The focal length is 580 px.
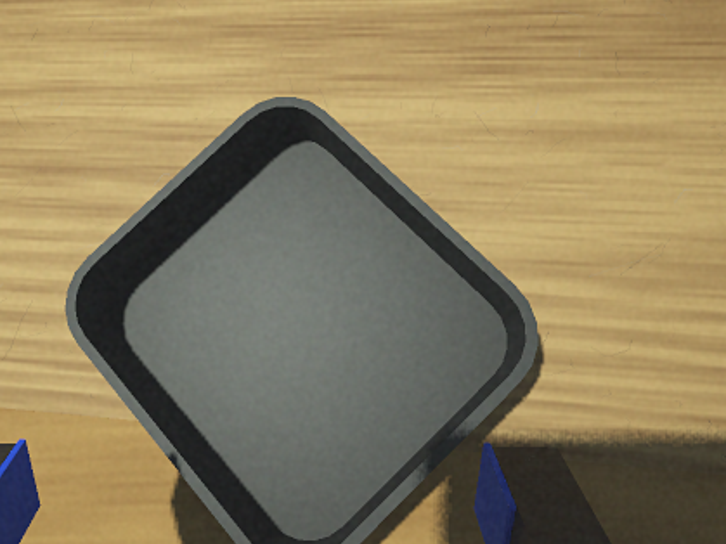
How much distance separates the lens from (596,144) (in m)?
0.184

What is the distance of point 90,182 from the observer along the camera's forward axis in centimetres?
18.8

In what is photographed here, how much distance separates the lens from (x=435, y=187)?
18.3cm

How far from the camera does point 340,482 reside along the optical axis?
165 mm

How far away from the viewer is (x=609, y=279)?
0.176 m

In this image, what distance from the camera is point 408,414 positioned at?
0.552 ft

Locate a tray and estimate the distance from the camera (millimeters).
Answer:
(298, 333), 174 millimeters

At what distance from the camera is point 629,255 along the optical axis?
0.177 m

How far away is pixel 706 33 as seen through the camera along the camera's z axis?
7.45 inches
